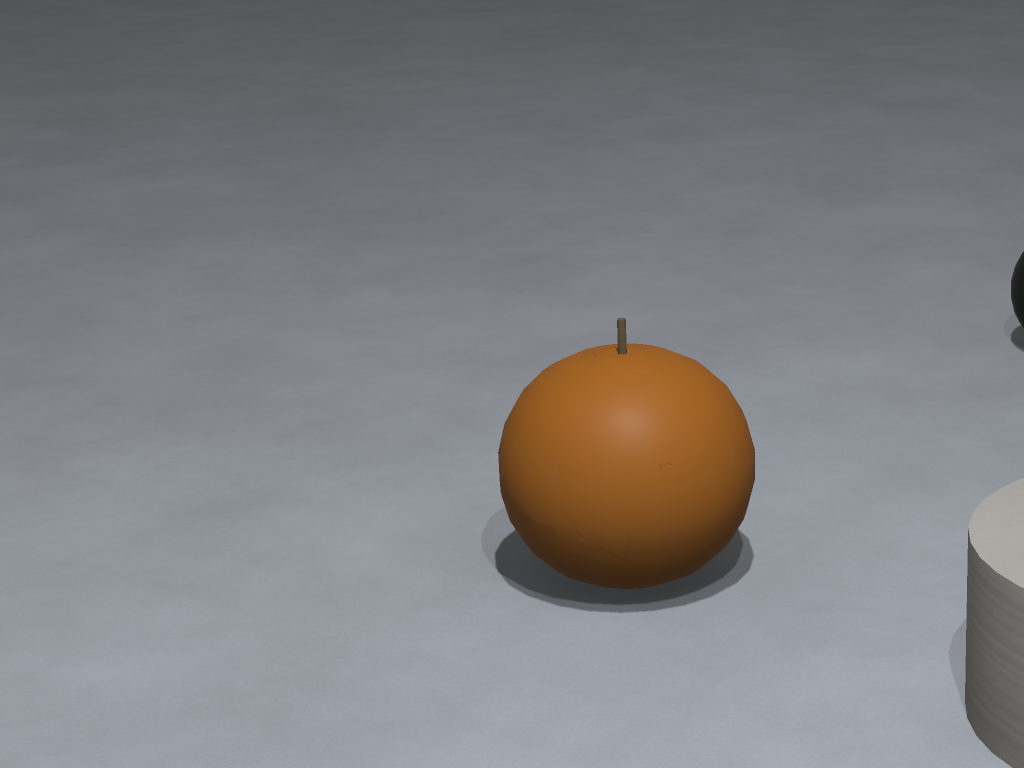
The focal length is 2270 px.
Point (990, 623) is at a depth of 21.5 inches.
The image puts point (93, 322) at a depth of 36.9 inches.
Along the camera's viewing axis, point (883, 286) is 36.7 inches out.
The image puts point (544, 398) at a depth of 25.1 inches.
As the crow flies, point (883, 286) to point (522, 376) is 6.9 inches.
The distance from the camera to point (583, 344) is 34.6 inches.
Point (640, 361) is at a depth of 25.2 inches.
